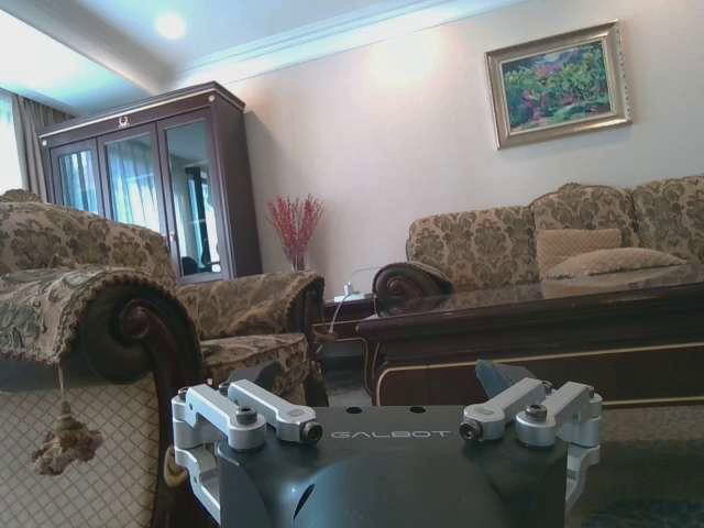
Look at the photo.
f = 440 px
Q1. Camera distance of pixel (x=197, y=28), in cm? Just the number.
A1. 299.1

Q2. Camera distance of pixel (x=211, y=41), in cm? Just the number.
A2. 315.3

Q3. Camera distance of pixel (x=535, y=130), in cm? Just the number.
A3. 276.6

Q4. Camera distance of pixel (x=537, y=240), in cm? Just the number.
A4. 242.7

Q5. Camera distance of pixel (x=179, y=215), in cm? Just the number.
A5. 299.5

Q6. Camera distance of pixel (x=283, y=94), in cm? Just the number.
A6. 322.2

